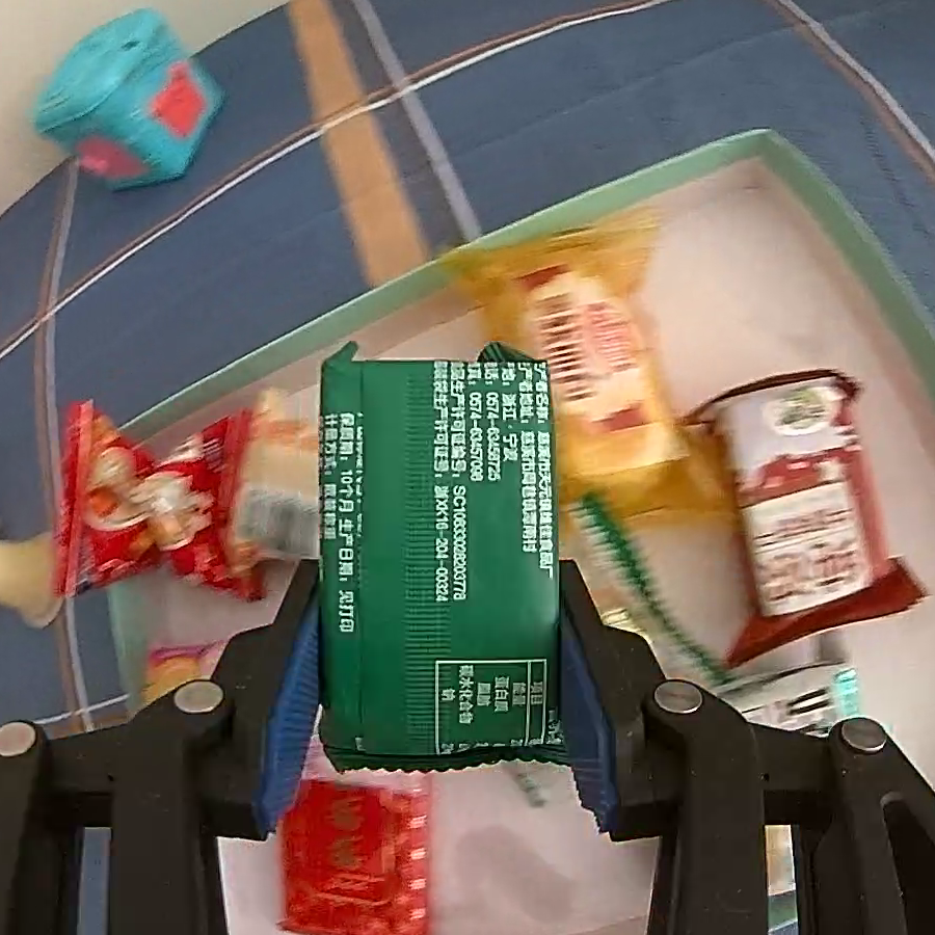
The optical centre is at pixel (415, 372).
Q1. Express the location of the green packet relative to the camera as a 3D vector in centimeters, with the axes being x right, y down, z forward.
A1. (0.2, 2.5, 10.2)

